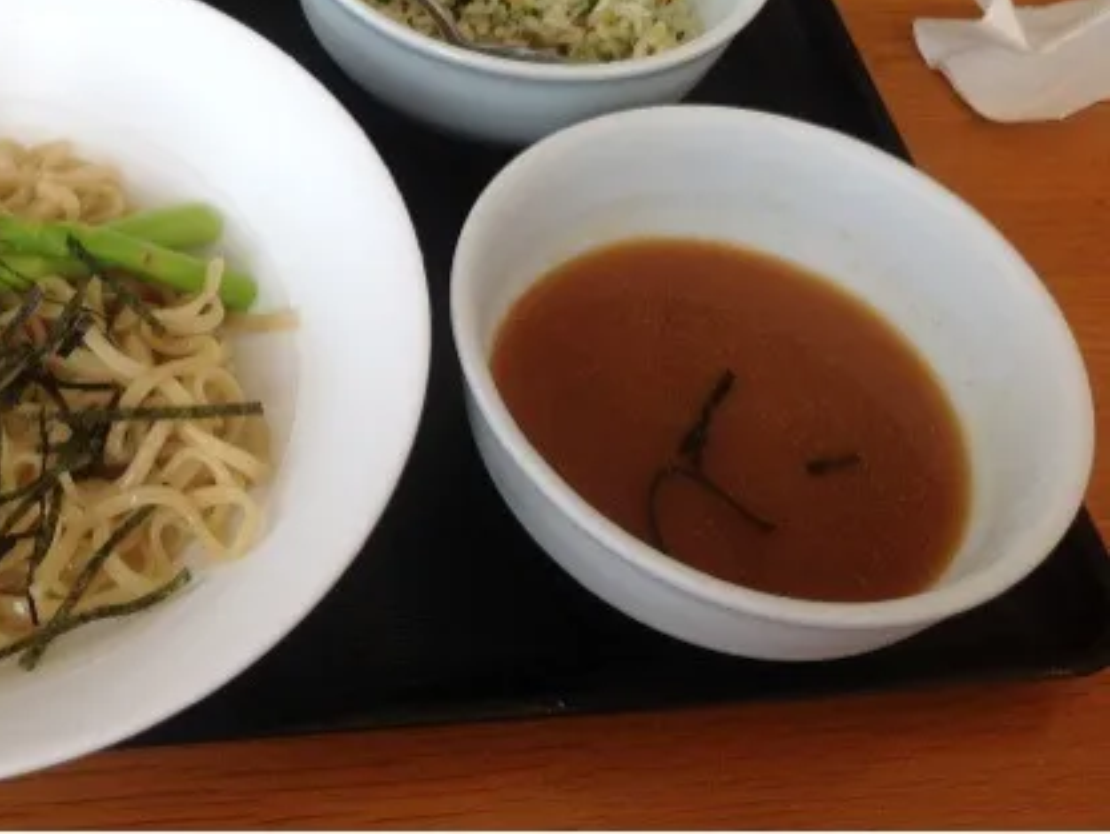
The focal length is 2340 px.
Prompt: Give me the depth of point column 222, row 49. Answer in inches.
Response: 22.5 inches

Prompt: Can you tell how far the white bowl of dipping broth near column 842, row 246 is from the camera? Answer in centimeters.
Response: 56.6 centimeters

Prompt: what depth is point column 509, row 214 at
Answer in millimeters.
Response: 542 millimeters

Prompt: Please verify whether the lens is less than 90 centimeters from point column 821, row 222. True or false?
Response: true

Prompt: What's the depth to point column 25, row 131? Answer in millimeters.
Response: 596 millimeters

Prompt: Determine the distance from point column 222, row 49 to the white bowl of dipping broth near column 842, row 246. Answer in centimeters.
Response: 15.8 centimeters

